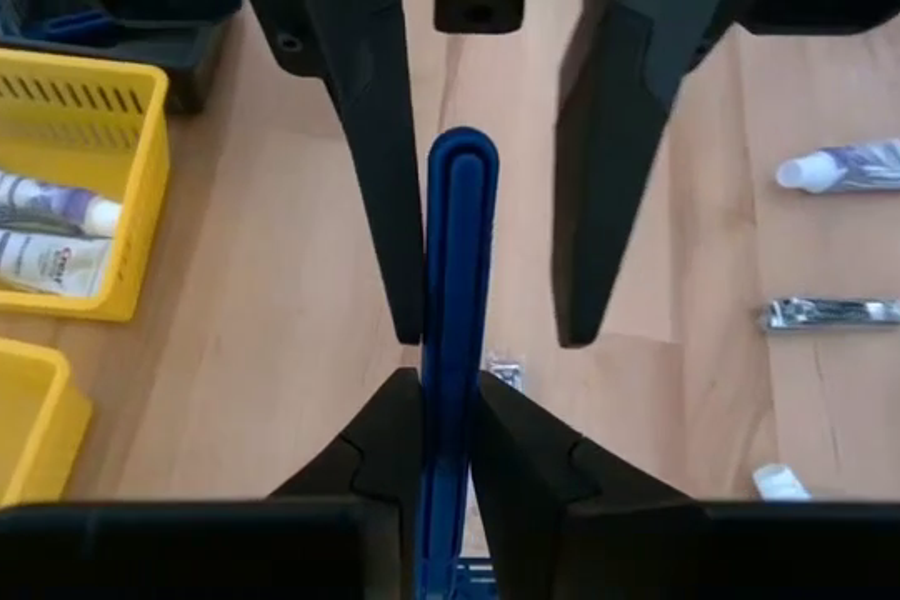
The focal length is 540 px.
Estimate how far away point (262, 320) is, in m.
0.259
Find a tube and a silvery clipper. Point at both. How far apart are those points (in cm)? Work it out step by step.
Tube: at (850, 167), depth ≈ 29.4 cm
Silvery clipper: at (835, 312), depth ≈ 27.3 cm
Difference in the image plane ≈ 8.4 cm
Depth difference = 29.4 − 27.3 = 2.1 cm
Straight-line distance = √(difference in the image plane² + depth difference²) = √(8.4² + 2.1²) = 8.7 cm
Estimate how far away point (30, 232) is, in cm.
24.4
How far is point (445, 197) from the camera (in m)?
0.080
